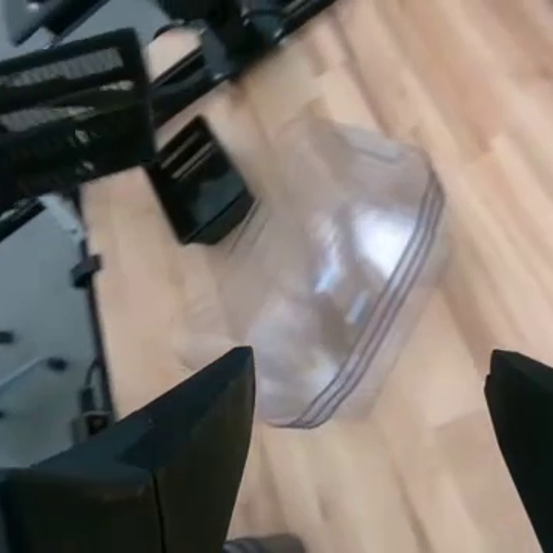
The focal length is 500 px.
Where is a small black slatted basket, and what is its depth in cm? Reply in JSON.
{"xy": [48, 108], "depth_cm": 33.5}
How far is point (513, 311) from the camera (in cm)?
49.5
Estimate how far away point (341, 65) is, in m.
0.686
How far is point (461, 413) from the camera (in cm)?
48.3
